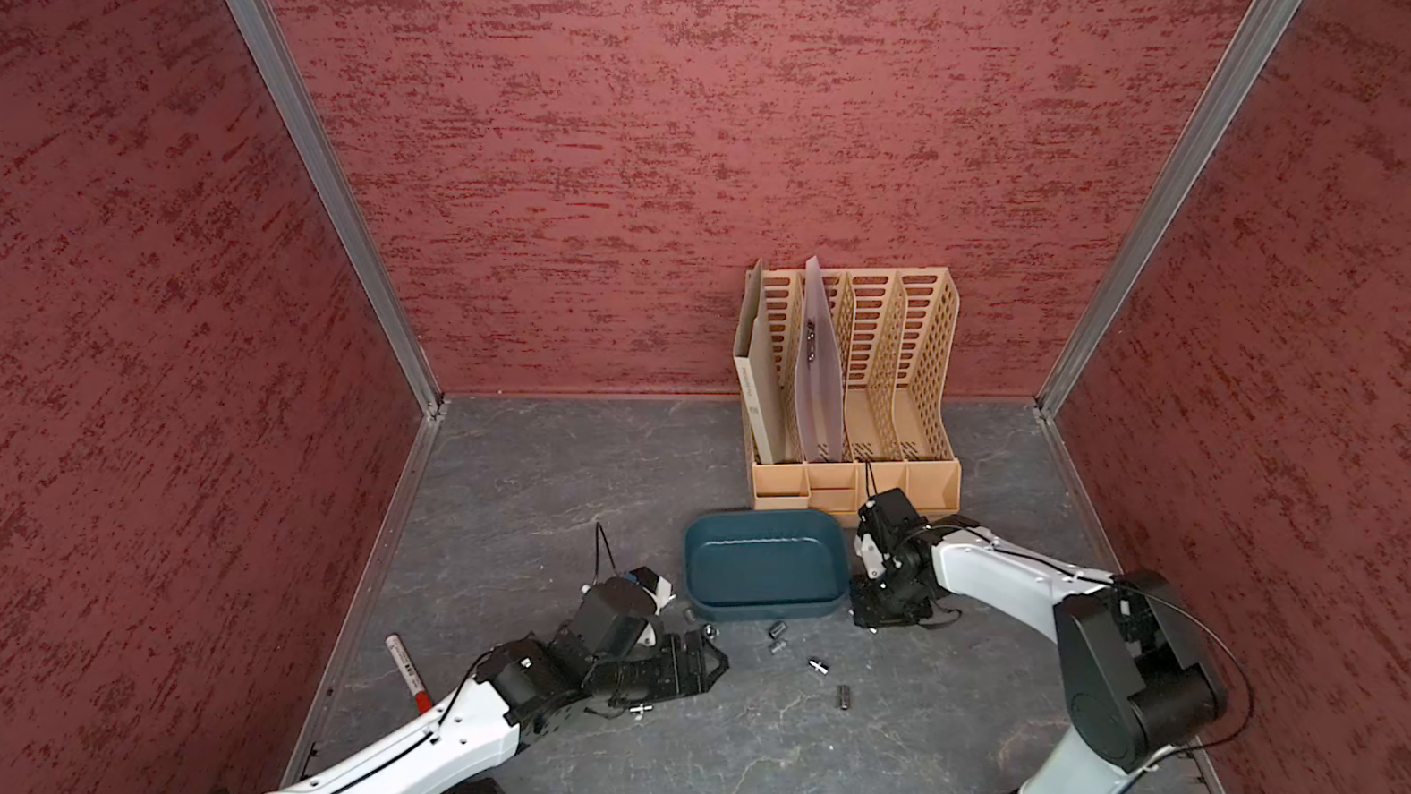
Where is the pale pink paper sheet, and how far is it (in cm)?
(819, 414), 120.1 cm
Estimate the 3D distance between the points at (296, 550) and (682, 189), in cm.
73.5
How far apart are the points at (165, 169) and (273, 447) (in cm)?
32.6
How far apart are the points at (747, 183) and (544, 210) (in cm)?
30.6
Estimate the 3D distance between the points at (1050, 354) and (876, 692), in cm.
71.8
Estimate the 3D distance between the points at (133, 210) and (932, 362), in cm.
106.0
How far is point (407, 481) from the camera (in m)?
1.166
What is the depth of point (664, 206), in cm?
96.1
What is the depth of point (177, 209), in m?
0.676
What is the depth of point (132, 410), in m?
0.626
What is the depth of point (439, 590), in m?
0.977
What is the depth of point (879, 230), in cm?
99.1
